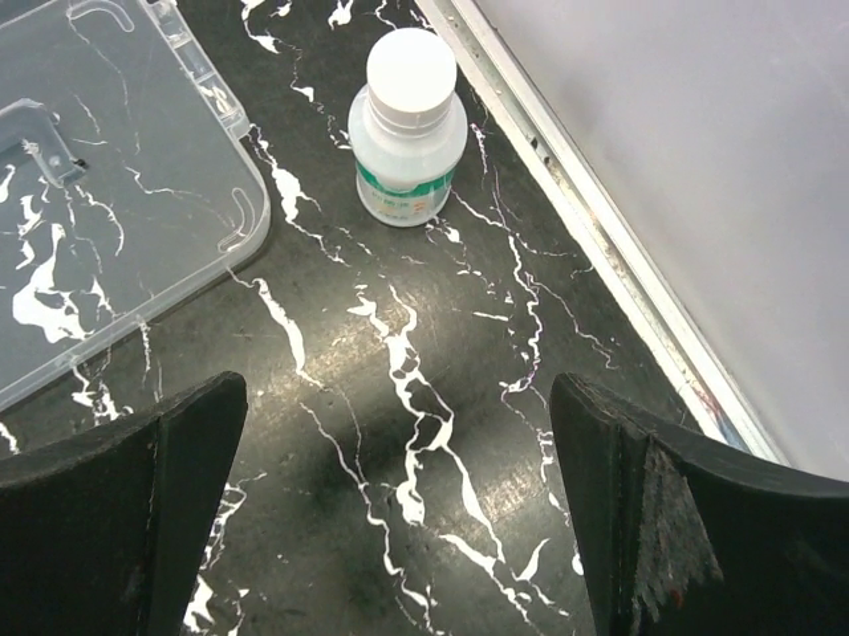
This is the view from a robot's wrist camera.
Suppose you drive the end effector forward by 10 cm. Would you still come up short of the white bottle?
=> No.
How far left or right should I steer the arm to line up with the white bottle?
=> Right 0.4 cm.
what's the side-to-side gap from the fingers to the green label
=> Right 1.7 cm.
From the tips of the fingers, how far forward along the approach axis is the green label?
=> 10.0 cm.
